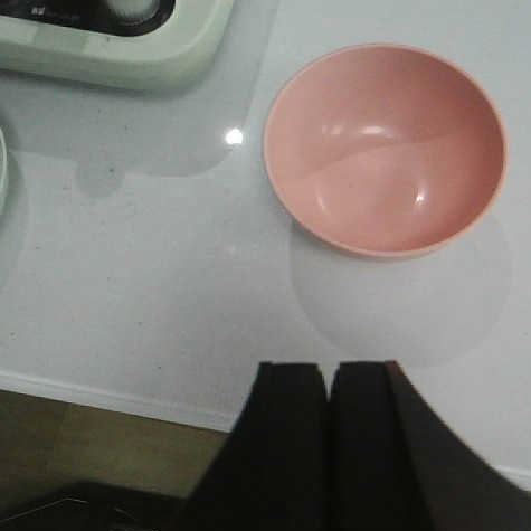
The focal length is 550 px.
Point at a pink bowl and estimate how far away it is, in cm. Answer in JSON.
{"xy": [385, 145], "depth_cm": 35.9}
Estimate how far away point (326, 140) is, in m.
0.342
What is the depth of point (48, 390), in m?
0.315
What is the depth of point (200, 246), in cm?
34.5
